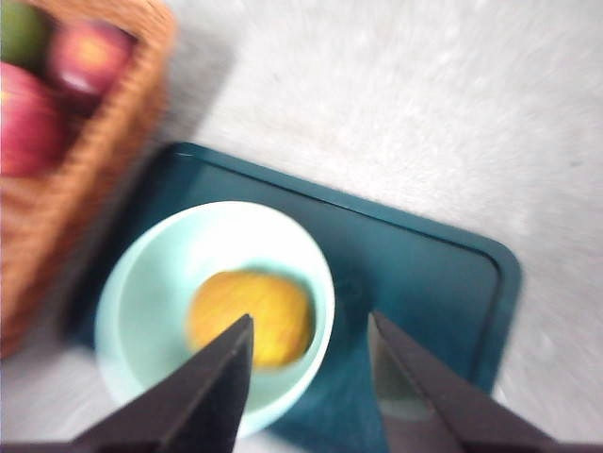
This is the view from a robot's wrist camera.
Along the hand's own axes, what displacement gets it to the fruit at pixel (34, 126)?
A: right: 17.7 cm, down: 3.2 cm, forward: 17.4 cm
B: left: 17.7 cm, down: 3.2 cm, forward: 17.4 cm
C: left: 17.7 cm, up: 3.2 cm, forward: 17.4 cm
D: right: 17.7 cm, up: 3.2 cm, forward: 17.4 cm
Answer: C
The brown wicker basket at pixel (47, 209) sits on which side of the fingers, left or right?
A: left
B: right
Answer: A
Please say if the teal bowl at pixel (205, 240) is on the left or right of the tool.
A: right
B: left
Answer: B
From the tips of the fingers, how far forward along the approach axis is the teal bowl?
A: 26.6 cm
B: 14.0 cm
Answer: B
How far forward, along the gripper's axis, is the brown wicker basket from the tips of the jaws?
A: 8.6 cm
B: 3.4 cm
C: 13.7 cm
D: 5.4 cm
Answer: C
